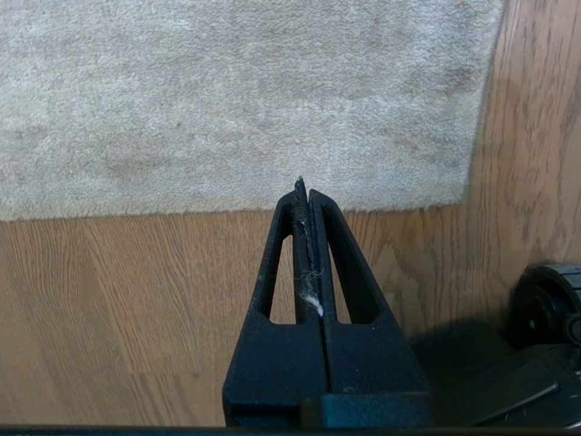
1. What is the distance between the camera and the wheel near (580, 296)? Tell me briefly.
The range from the camera to the wheel near (580, 296) is 43.8 cm.
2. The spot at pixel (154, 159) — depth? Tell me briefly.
The range from the camera to the spot at pixel (154, 159) is 46.2 cm.
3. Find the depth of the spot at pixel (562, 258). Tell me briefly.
The estimated depth of the spot at pixel (562, 258) from the camera is 53.7 cm.
